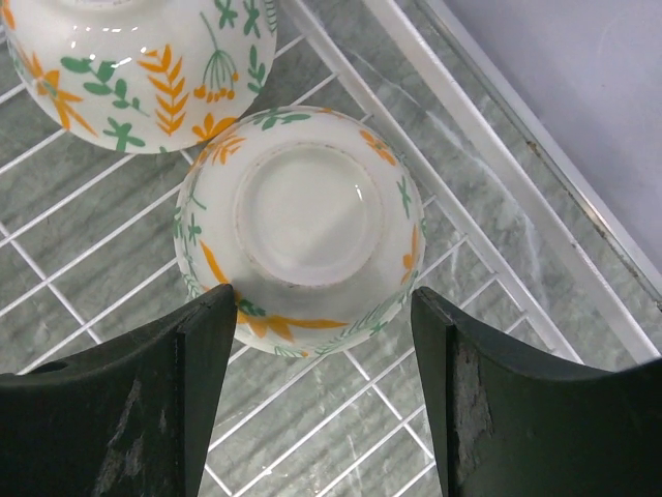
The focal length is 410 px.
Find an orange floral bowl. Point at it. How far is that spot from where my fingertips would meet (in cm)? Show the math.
Where the fingertips would meet: pixel (330, 291), depth ≈ 14.9 cm
Orange floral bowl: pixel (300, 211), depth ≈ 14.0 cm
Forward = object depth - fingertip depth = 14.0 - 14.9 = -0.9 cm
Right of the fingertips ≈ -1.0 cm
Down from the fingertips ≈ -2.8 cm
Distance = √(forward² + right² + down²) = √((-0.9)² + (-1.0)² + (-2.8)²) = 3.1 cm
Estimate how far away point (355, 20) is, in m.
0.251
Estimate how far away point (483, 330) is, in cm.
9.9
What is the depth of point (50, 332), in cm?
22.3
